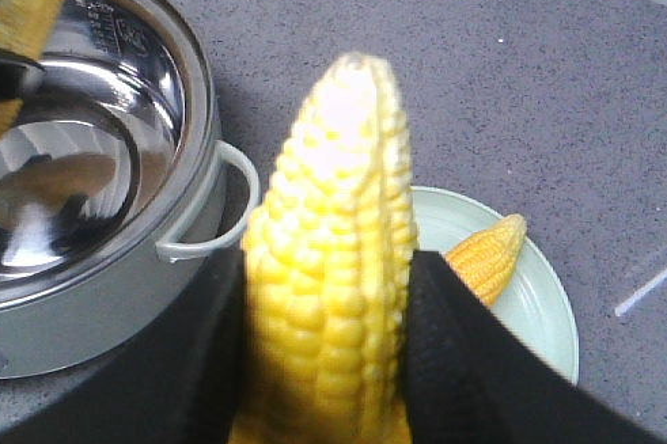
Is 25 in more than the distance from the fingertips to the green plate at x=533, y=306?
yes
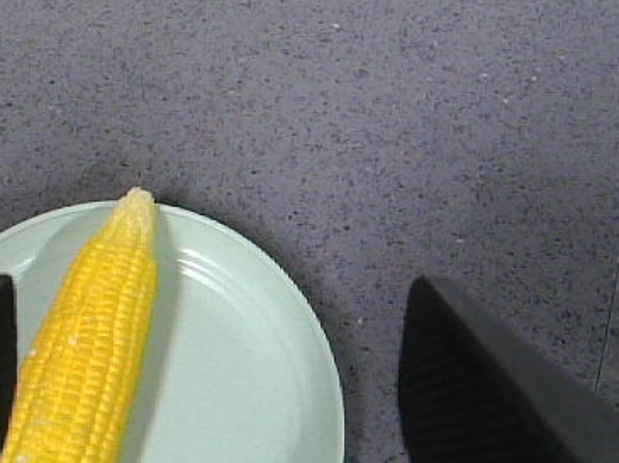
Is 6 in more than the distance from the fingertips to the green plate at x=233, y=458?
no
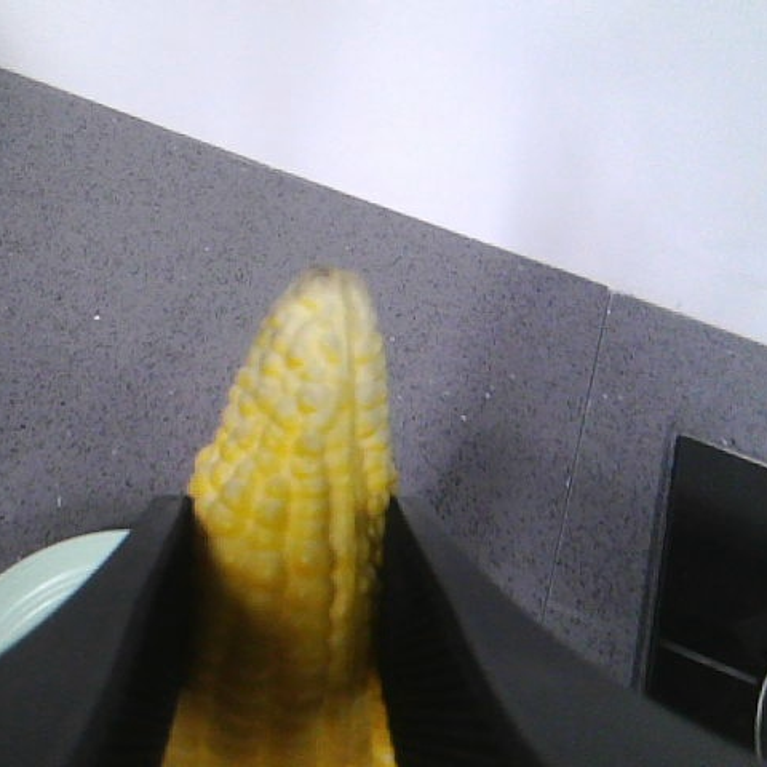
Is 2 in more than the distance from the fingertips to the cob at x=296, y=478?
yes
